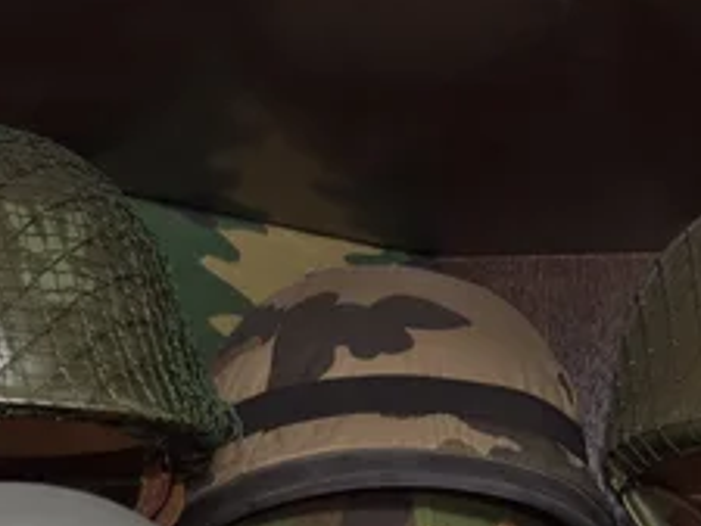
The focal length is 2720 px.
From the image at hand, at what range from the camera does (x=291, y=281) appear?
2.27m

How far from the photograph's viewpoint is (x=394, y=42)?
1.93 m

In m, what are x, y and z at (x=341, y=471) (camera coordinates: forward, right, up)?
(1.85, -0.01, -0.14)

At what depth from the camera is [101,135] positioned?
2.12 m

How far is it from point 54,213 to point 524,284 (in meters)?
0.63

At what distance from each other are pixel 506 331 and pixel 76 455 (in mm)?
332

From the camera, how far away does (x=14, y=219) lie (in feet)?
5.82

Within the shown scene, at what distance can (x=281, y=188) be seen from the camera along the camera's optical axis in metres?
2.21

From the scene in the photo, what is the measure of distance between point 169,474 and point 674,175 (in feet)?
1.66

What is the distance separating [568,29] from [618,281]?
0.44 m

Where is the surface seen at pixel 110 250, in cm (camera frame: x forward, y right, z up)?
(181, -16, 1)

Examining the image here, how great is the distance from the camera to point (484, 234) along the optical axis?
229 centimetres

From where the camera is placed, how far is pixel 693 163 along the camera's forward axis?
2101 mm

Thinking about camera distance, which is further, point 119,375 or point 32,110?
point 32,110

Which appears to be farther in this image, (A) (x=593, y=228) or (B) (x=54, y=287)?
(A) (x=593, y=228)

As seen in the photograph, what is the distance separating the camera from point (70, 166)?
6.07 feet

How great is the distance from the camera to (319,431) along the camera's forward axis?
1.88 metres

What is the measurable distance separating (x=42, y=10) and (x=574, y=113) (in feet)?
1.33

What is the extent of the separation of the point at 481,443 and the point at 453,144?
1.03 feet

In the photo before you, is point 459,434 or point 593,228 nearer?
point 459,434

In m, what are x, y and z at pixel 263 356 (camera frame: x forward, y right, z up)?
(1.97, -0.06, -0.07)
